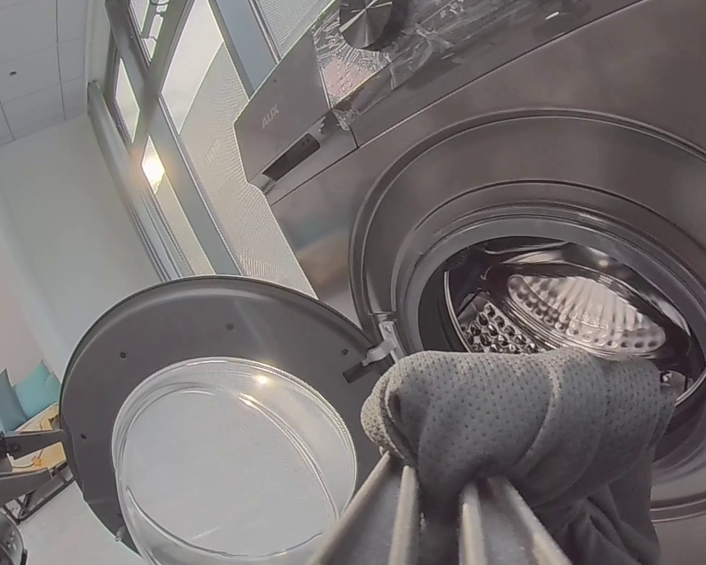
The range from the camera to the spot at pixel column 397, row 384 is 7.6cm.
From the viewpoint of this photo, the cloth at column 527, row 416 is 7.0cm away.
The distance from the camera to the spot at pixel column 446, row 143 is 24.9cm.
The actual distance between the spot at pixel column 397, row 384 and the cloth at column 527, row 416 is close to 2.9cm.
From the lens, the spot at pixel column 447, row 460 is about 7.1cm away.
